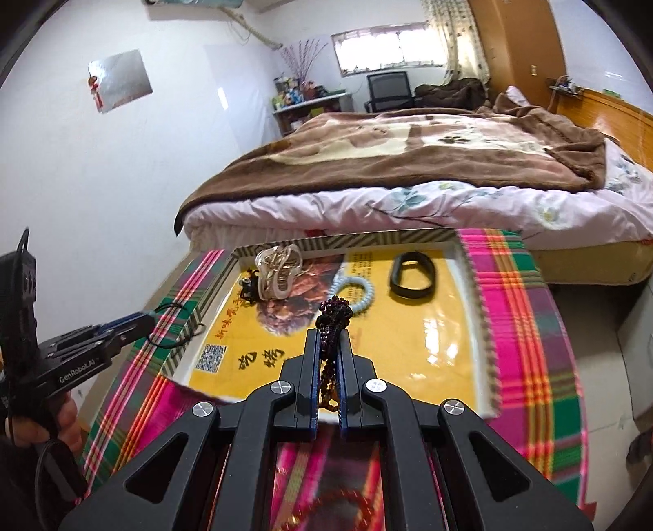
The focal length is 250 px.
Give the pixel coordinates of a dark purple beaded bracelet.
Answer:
(335, 314)

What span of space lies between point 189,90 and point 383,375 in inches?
78.88

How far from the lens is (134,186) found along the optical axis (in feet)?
3.434

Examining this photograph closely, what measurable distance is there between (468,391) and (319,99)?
8.465ft

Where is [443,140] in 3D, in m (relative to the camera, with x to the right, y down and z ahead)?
(0.489, -0.552, 0.846)

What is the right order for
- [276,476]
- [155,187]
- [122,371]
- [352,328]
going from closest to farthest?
1. [276,476]
2. [352,328]
3. [122,371]
4. [155,187]

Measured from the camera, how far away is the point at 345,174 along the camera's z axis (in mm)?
702

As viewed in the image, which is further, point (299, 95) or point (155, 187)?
point (299, 95)

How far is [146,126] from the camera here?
1.018 meters

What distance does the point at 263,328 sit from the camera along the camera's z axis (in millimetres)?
282

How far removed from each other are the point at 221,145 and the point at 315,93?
1.288 meters

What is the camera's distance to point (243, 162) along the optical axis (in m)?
0.886

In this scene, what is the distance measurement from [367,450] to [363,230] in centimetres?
50.1

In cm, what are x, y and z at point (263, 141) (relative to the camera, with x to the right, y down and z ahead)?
(-57.5, -124.9, 209.1)

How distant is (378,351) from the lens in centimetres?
22.5

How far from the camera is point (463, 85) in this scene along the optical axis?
5.090 ft

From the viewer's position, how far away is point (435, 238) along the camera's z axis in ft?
0.967

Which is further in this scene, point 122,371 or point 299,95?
point 299,95
